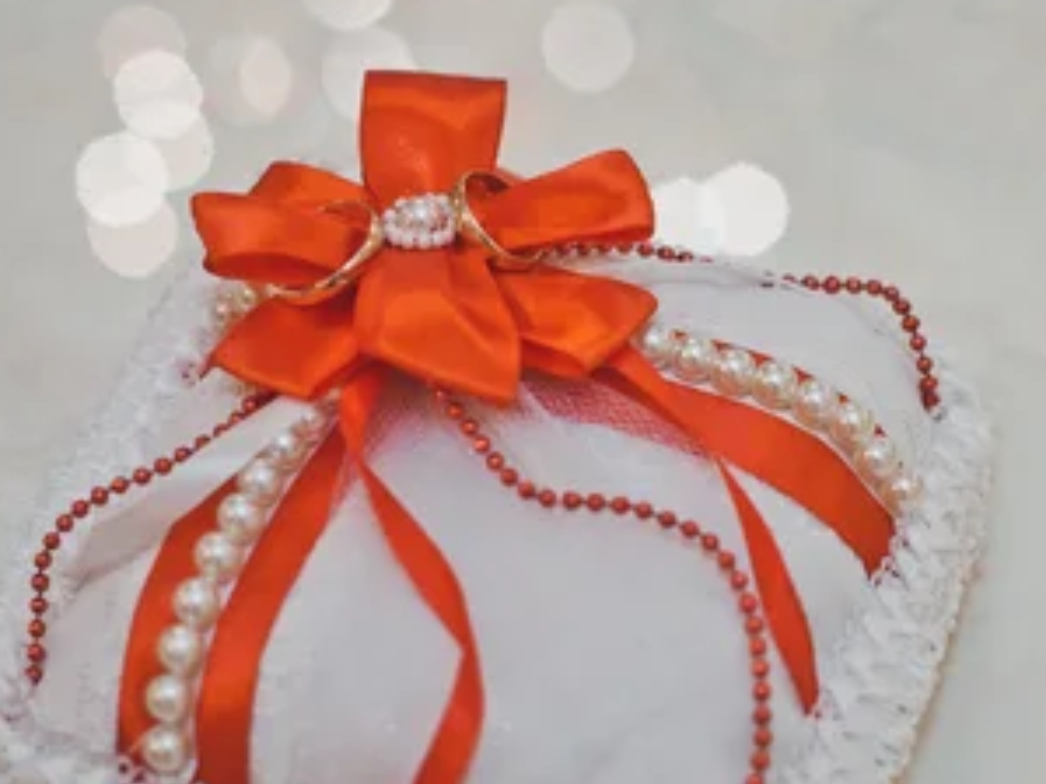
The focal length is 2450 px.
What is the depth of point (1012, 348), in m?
0.52
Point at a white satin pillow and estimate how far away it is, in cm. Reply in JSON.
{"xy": [557, 673], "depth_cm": 41.2}
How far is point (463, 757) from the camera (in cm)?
40.8
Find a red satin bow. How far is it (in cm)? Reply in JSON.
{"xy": [456, 355], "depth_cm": 42.6}
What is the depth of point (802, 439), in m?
0.45
